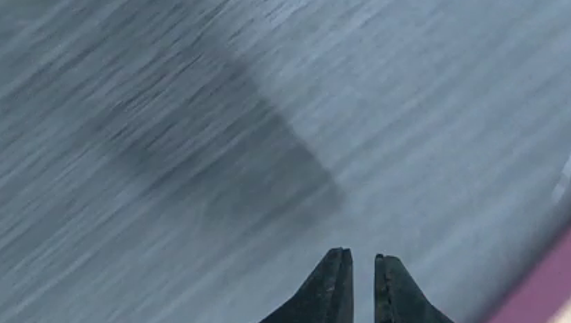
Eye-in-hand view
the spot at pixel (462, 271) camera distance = 18 cm
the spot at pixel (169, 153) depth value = 15 cm
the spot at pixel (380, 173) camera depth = 16 cm
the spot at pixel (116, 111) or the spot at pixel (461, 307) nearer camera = The spot at pixel (116, 111)
